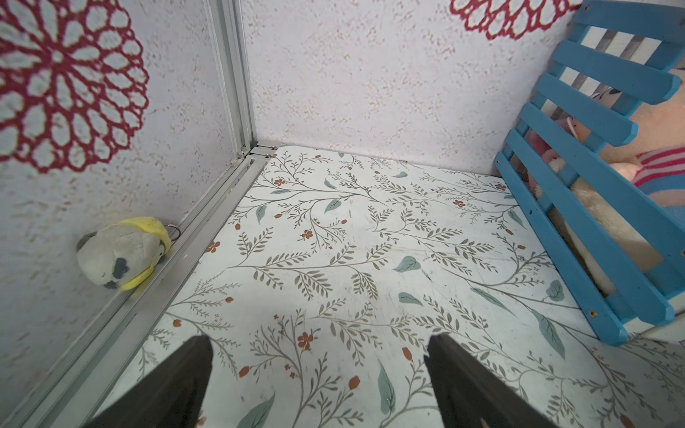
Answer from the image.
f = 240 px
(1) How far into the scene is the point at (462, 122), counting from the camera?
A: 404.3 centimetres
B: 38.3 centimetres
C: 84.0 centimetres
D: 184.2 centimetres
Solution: B
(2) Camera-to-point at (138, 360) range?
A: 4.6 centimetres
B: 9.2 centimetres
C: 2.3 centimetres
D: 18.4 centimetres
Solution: D
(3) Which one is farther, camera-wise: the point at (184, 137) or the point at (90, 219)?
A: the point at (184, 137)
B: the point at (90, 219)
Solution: A
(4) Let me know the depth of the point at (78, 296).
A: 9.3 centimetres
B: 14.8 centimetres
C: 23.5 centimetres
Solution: C
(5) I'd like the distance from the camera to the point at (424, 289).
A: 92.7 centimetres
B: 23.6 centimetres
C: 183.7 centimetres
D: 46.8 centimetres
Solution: B
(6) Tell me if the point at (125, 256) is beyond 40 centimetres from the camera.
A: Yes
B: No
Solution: B
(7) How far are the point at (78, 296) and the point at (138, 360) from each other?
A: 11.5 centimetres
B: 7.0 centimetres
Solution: A
